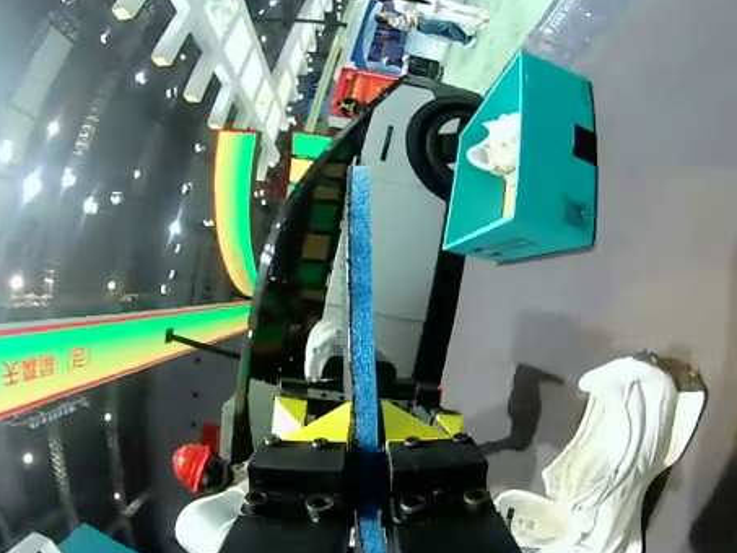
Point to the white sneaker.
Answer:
(604, 475)

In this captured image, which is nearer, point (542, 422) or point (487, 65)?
point (542, 422)

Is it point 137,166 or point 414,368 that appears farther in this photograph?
point 137,166

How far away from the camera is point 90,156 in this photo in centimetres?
398.8

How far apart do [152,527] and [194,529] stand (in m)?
9.50

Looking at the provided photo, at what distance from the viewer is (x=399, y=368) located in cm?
274.4

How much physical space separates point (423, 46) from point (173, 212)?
243.34 inches

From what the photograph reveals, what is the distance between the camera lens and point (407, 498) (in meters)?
0.07

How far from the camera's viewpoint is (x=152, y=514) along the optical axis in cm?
569.9

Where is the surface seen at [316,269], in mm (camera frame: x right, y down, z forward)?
(-436, -63, 2868)

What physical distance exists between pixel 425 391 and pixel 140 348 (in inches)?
277.58

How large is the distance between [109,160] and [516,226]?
20.849 feet

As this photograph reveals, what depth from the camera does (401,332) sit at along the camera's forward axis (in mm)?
2750

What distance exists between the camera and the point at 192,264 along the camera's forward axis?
688.0 cm

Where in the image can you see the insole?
(360,280)

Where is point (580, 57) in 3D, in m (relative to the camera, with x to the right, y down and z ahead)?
(0.393, -0.408, 0.455)

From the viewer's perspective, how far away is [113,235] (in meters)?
4.87

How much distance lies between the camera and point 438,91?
9.423 feet

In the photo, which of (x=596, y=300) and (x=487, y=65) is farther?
(x=487, y=65)
